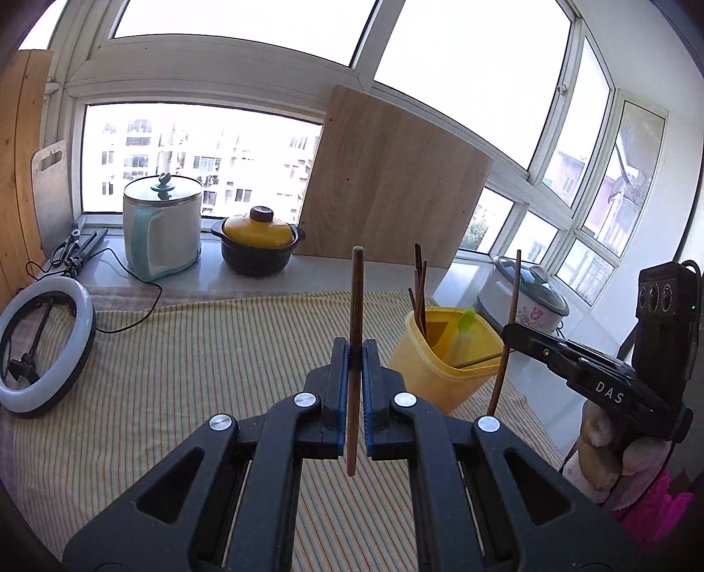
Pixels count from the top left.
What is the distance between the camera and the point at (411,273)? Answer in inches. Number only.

31

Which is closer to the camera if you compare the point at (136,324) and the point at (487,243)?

point at (136,324)

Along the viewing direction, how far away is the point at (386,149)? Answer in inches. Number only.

23

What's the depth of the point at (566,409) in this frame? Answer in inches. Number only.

18

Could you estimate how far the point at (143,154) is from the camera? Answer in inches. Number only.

18

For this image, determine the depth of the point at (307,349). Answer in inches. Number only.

16

